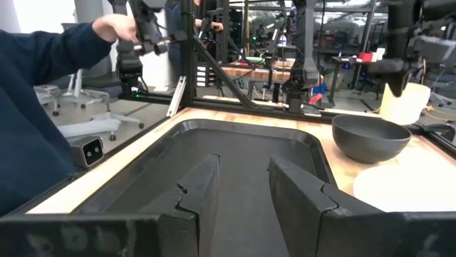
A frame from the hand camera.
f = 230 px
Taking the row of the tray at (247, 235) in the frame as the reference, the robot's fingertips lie above it.
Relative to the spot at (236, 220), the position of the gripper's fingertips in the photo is higher.
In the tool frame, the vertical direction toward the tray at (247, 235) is down.
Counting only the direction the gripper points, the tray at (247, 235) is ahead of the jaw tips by 5.8 in.
